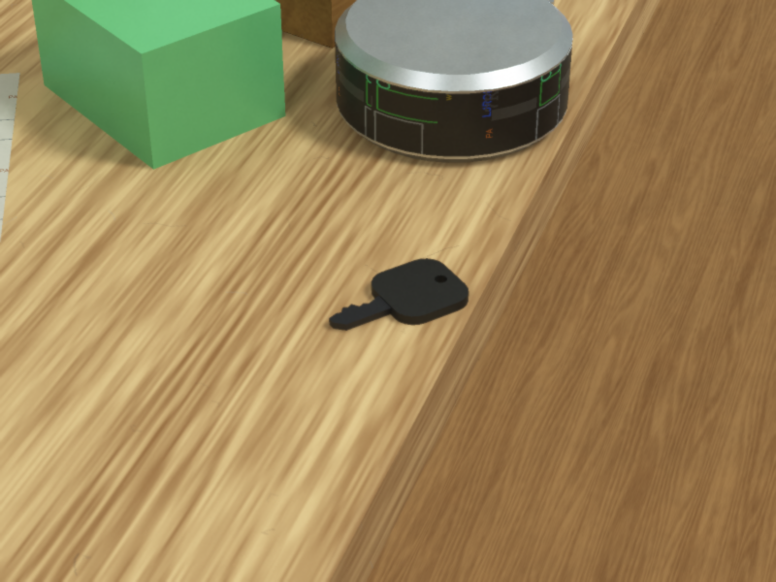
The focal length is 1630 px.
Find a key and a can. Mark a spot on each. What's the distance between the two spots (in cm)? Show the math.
Key: pixel (407, 296), depth: about 50.2 cm
Can: pixel (453, 75), depth: about 54.9 cm
Gap across the image: about 7.6 cm
Depth gap = 54.9 - 50.2 = 4.7 cm
Total distance = sqrt(gap across the image^2 + depth gap^2) = sqrt(7.6^2 + 4.7^2) = 8.9 cm
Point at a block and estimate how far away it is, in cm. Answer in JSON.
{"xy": [165, 69], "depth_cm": 54.9}
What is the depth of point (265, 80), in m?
0.581
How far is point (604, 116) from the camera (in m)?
2.331
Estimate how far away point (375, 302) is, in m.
0.500
